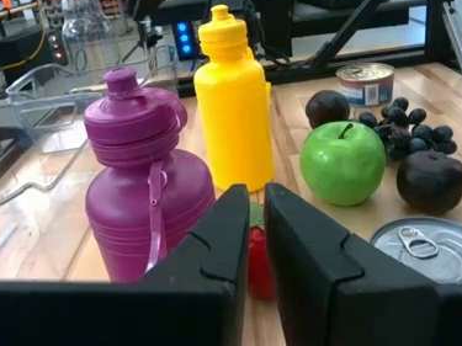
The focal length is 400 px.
How far should you strafe to line up with the red strawberry? Roughly 17 millimetres right for the red strawberry.
Q: lateral offset of the green apple from the end effector's fingertips. Best guess: 101 millimetres right.
The purple bottle at pixel (149, 196) sideways from the fingers: how far? Maybe 45 millimetres left.
Fingertips to the yellow bottle at pixel (232, 89): how far? My estimate: 281 millimetres.
Determine the axial distance between the fingertips and the red strawberry. Around 135 millimetres to go.
Before grasping, in my camera's picture, do I need to go up or down to point straight at the red strawberry? Move down in the image.
